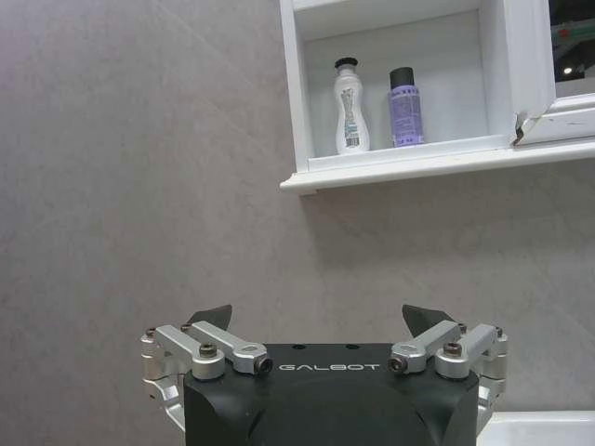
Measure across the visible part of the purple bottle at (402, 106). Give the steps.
Physical size ≈ 4.0 cm
Edge pixels: (390, 108), (419, 105)
Apparent size = √((419 − 390)² + (108 − 105)²) = 29 px
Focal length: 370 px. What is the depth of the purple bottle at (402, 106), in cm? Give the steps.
Distance from the camera = focal length × physical size / apparent size = 370 × 4.0 / 29 = 51.0 cm
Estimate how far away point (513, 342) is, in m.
0.564
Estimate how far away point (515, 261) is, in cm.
55.6
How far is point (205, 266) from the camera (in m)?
0.657
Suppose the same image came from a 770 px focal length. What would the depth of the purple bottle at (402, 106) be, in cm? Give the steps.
Distance from the camera = focal length × physical size / apparent size = 770 × 4.0 / 29 = 106.2 cm
